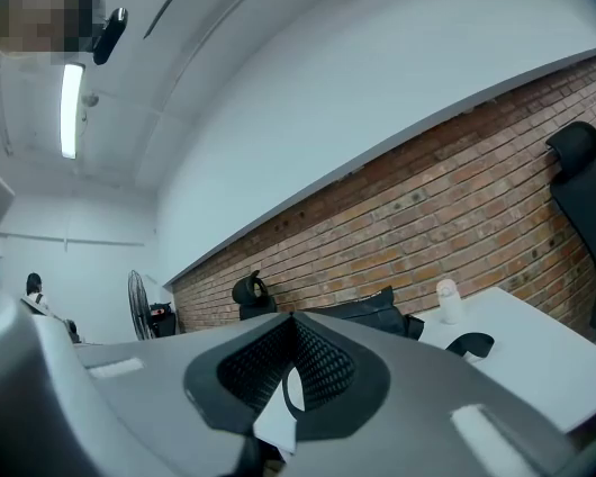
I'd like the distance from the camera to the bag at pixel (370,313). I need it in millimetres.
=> 389 millimetres
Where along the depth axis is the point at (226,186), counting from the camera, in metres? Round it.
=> 1.09 metres
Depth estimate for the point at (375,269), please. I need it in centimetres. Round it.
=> 68 centimetres
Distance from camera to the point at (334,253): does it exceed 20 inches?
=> yes
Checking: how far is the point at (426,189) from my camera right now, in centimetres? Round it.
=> 57 centimetres
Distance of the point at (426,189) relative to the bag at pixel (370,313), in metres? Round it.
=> 0.54 metres
